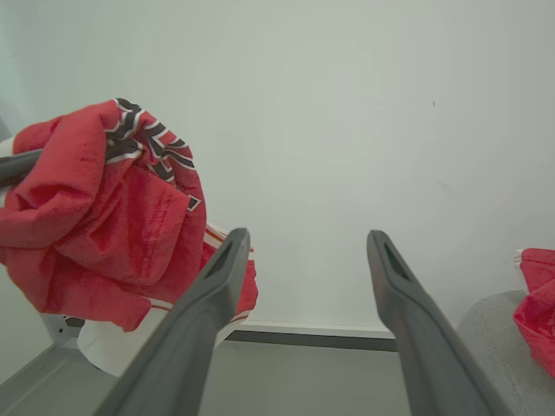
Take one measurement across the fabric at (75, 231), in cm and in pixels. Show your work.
True size ≈ 12.6 cm
Edge pixels: (20, 287), (174, 134)
Apparent size = √((174 - 20)² + (287 - 134)²) = 217 px
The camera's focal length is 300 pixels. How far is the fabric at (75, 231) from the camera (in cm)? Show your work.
Distance from the camera = focal length × true size / apparent size = 300 × 12.6 / 217 = 17.4 cm
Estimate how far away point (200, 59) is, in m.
0.62
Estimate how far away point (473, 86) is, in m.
0.53
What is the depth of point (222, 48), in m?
0.60
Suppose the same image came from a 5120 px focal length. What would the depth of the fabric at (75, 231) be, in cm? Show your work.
Distance from the camera = focal length × true size / apparent size = 5120 × 12.6 / 217 = 297.3 cm
